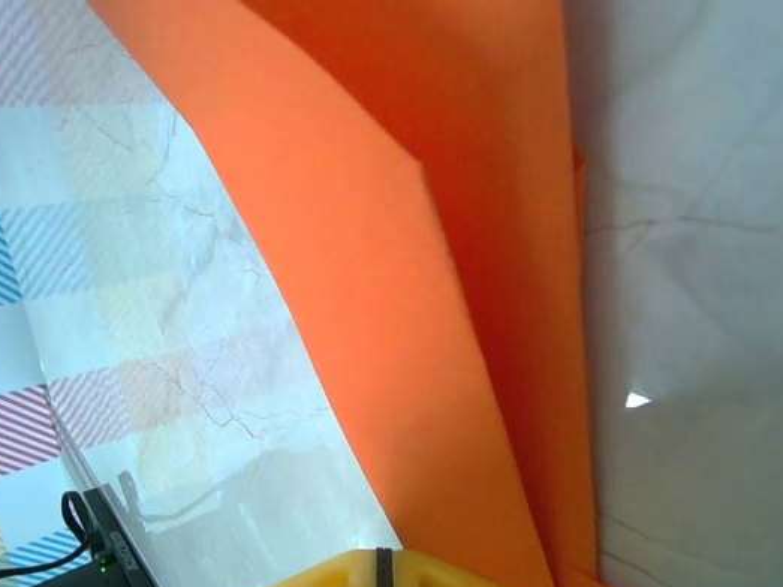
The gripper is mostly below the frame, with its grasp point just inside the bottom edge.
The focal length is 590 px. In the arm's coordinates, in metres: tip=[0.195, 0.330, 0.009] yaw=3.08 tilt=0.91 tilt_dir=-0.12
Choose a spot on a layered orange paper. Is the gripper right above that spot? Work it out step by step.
Layered orange paper: at (387, 138)
Where the gripper would land: (412, 568)
Offset right in the picture ≈ -0.002 m
Offset up in the picture ≈ 0.065 m
Picture right, in the arm's axes = (cos(yaw), sin(yaw)) = (cos(3.08), sin(3.08)) = (-0.998, 0.062)
Picture up, in the arm's axes = (-sin(yaw), cos(yaw)) = (-0.062, -0.998)
Move = offset right × picture right + offset up × picture up = -0.002 × (-0.998, 0.062) + 0.065 × (-0.062, -0.998) = (-0.002, -0.065) m
Goal = tip + move = (0.195, 0.330) + (-0.002, -0.065) = (0.193, 0.265) m
Distance to move = √((-0.002)² + (-0.065)²) = 0.065 m
Lined up (within 0.02 m)? 0.065 ≥ 0.02, so no
